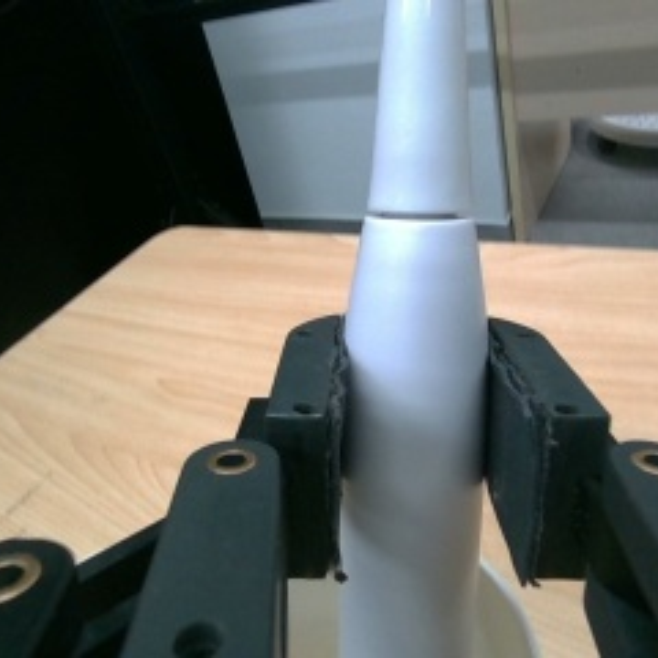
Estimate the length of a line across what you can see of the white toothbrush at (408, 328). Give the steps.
Physical size ≈ 2.2 cm
Endpoints: (346, 328), (486, 330)
Size in pixels = √((486 − 346)² + (330 − 328)²) = 140 px
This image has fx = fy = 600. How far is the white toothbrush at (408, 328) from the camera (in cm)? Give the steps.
Depth = focal length × physical size / size in pixels = 600 × 2.2 / 140 = 9.4 cm
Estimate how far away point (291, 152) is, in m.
1.575
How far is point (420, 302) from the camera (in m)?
0.088
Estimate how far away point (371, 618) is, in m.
0.098
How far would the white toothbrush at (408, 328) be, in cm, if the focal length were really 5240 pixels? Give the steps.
Depth = focal length × physical size / size in pixels = 5240 × 2.2 / 140 = 82.3 cm
